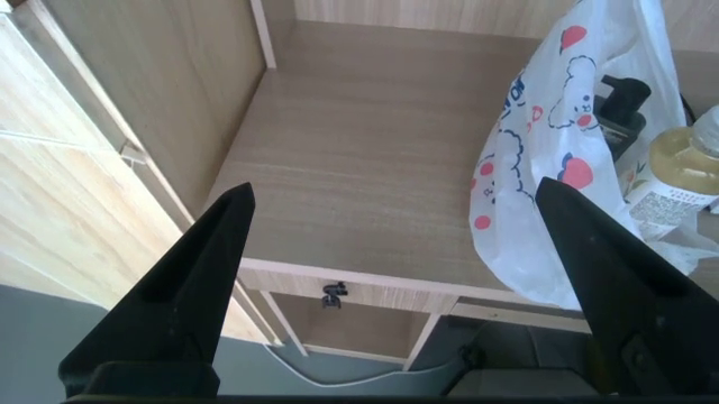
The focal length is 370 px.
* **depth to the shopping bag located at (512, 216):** 37 cm
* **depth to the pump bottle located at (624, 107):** 39 cm
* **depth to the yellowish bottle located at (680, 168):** 31 cm
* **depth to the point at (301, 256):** 42 cm
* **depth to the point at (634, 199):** 35 cm
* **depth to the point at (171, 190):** 43 cm
